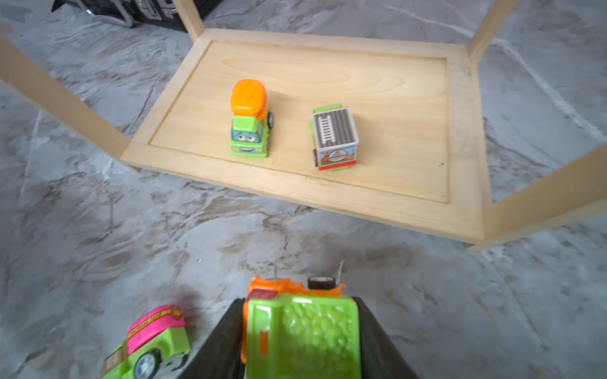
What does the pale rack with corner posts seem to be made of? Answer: wood
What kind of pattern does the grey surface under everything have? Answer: marble-like veins
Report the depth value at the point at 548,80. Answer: 203 millimeters
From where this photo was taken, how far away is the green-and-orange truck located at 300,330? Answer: 71 millimeters
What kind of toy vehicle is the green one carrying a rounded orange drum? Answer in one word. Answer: truck
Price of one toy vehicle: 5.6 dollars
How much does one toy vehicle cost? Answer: 5.6 dollars
